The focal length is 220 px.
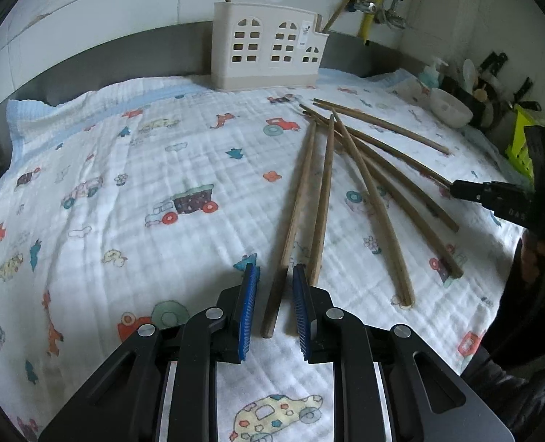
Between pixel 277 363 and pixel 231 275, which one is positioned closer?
pixel 277 363

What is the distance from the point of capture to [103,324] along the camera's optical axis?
0.304ft

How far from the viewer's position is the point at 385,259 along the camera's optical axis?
0.144 metres

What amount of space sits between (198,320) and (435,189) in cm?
26.0

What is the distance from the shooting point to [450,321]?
0.113m

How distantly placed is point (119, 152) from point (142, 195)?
0.080 meters

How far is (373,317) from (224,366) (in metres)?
0.090

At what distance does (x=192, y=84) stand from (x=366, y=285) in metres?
0.358

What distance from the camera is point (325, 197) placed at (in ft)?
0.549

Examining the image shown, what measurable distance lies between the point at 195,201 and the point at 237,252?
5.2 centimetres

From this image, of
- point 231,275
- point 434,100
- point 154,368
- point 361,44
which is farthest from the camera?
point 361,44

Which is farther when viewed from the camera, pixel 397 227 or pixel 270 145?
pixel 270 145

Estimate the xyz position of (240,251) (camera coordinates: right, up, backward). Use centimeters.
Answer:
(-2.0, -1.9, -13.8)

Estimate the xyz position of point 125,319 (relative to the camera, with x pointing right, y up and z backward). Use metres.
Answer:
(-0.083, -0.057, -0.099)

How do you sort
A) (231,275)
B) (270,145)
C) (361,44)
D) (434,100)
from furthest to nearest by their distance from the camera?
(361,44), (434,100), (270,145), (231,275)

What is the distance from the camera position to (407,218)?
0.561ft

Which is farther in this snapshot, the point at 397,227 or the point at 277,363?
the point at 397,227

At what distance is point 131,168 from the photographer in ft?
0.562

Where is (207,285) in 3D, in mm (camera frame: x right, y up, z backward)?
(-37, -37, -121)

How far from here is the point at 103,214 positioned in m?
0.139

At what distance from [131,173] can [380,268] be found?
0.704ft

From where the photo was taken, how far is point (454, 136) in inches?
13.50

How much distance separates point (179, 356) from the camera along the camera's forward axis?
0.054m
